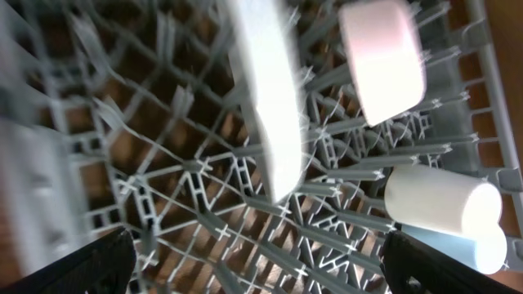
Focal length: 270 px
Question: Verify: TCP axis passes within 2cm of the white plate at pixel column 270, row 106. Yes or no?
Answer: No.

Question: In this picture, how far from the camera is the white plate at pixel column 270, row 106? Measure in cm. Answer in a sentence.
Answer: Relative to the camera, the white plate at pixel column 270, row 106 sits at a depth of 13.7cm.

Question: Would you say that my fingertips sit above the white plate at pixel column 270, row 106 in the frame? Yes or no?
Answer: No.

